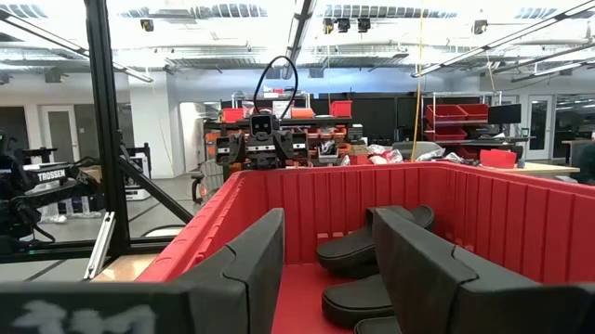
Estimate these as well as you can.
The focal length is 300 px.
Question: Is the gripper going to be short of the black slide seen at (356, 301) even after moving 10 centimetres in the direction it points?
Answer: Yes.

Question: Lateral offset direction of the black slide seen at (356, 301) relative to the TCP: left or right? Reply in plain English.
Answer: Right, judging by the image.

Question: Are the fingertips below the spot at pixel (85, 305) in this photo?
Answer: No.

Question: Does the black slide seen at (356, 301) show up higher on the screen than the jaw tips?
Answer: No.

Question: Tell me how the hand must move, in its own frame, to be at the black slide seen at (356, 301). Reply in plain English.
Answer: You'd move 7.0 centimetres right, 26.8 centimetres down and 23.6 centimetres forward.

